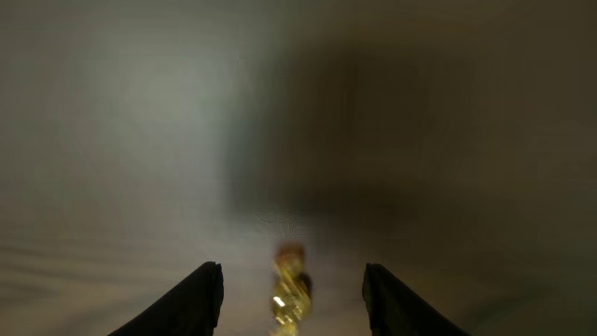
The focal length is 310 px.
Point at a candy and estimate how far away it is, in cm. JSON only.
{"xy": [291, 287], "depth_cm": 16.9}
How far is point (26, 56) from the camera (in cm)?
13.7
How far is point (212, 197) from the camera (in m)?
0.156
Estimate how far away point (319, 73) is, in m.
0.144
